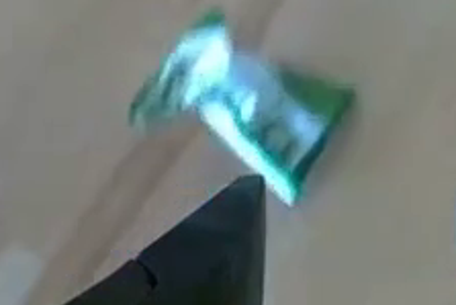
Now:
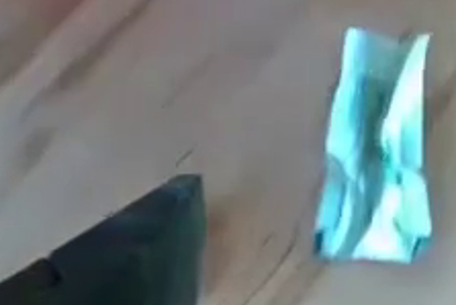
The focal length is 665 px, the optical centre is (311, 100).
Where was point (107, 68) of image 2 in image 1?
out of view
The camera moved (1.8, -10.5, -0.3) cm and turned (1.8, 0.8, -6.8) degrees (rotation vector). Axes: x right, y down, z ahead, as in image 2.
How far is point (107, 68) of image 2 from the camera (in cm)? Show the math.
In image 1: out of view, so can't triangulate
Depth: about 17.4 cm
